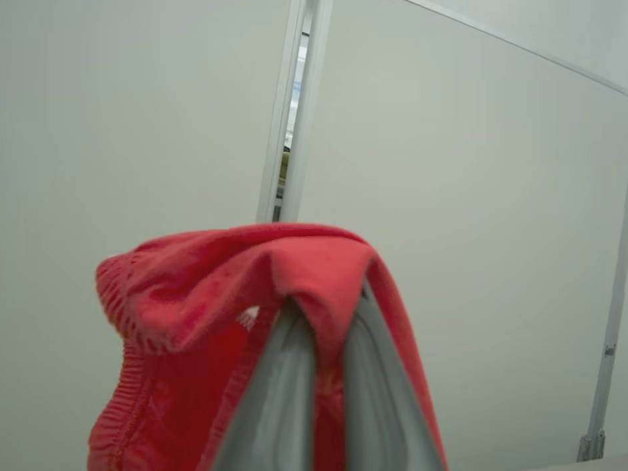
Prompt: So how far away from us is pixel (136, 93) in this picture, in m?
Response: Depth: 0.555 m.

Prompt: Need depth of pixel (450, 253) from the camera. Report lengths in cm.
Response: About 75.9 cm from the camera.

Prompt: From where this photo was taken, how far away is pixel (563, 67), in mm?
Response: Roughly 807 mm from the viewpoint.

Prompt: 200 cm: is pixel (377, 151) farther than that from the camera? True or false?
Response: false

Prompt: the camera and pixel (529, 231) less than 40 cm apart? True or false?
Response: false

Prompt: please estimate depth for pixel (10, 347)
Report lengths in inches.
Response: Pixel (10, 347) sits about 20.6 in away.

